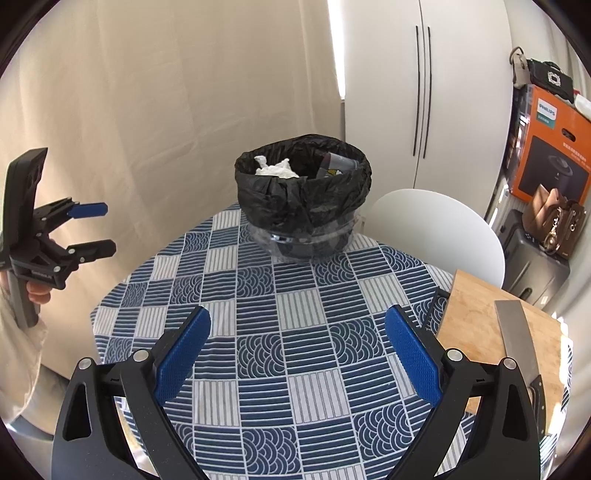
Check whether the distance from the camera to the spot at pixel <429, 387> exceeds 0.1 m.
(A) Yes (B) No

B

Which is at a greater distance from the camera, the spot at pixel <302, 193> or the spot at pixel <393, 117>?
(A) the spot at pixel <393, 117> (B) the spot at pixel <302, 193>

A

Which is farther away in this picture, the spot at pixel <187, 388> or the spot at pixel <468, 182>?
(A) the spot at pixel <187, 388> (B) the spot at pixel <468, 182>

B

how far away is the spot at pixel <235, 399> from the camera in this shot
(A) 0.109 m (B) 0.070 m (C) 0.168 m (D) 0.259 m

D

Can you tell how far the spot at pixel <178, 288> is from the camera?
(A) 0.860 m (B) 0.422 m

B

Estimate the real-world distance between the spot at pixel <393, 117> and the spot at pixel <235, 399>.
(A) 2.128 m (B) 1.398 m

B

